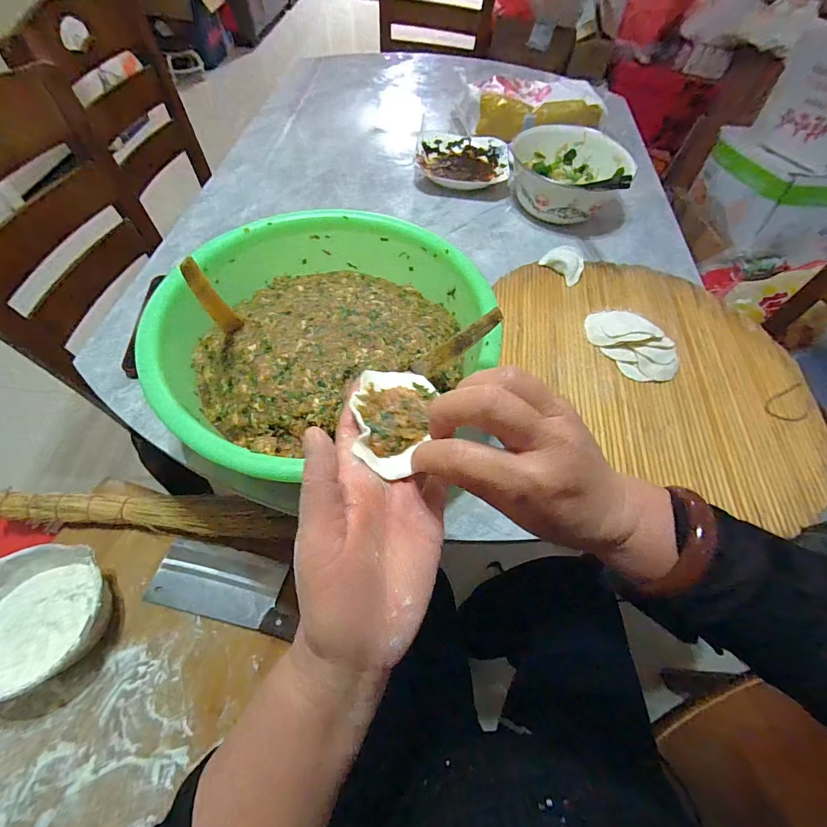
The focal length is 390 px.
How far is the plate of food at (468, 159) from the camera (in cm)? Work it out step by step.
Endpoints: (415, 159), (510, 167)
True span ≈ 17.8 cm
Apparent span = √((510 - 415)² + (167 - 159)²) = 95 px
Depth = focal length × true span / apparent span = 390 × 17.8 / 95 = 73.1 cm
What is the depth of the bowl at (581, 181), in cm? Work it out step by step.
Endpoints: (512, 175), (635, 175)
True span ≈ 21.1 cm
Apparent span = 635 - 512 = 123 px
Depth = focal length × true span / apparent span = 390 × 21.1 / 123 = 66.9 cm
